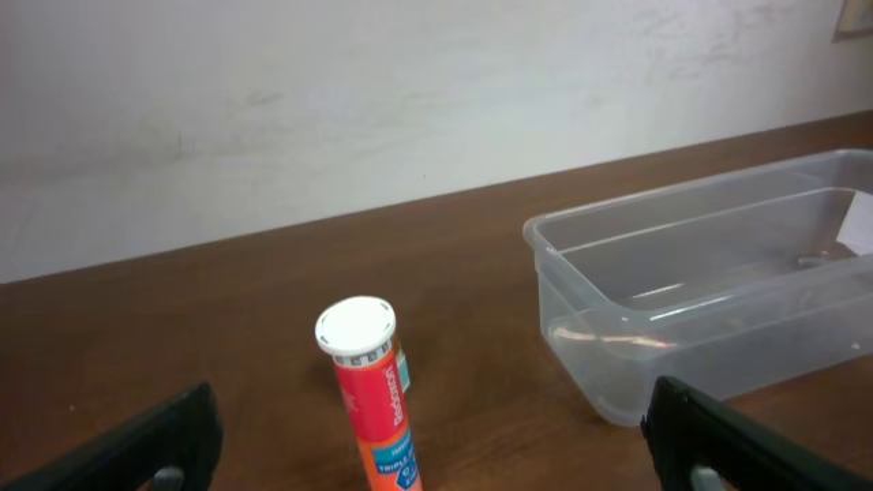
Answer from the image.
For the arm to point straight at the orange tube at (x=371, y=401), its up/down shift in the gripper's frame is 2.8 inches down.
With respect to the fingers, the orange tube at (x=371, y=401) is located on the left.
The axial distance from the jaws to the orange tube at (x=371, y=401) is 2.8 inches.
